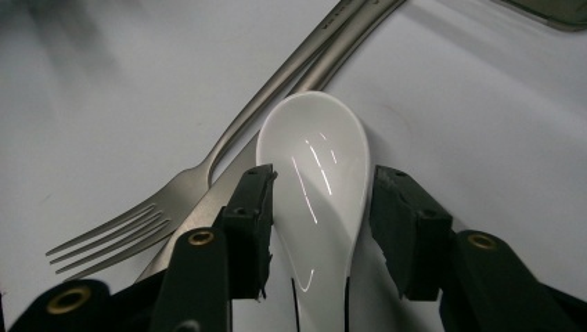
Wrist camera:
steel fork pixel: [144, 223]
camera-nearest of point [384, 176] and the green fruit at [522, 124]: can't see any green fruit
the white ceramic spoon at [314, 187]–point [47, 126] distance: 17.9 cm
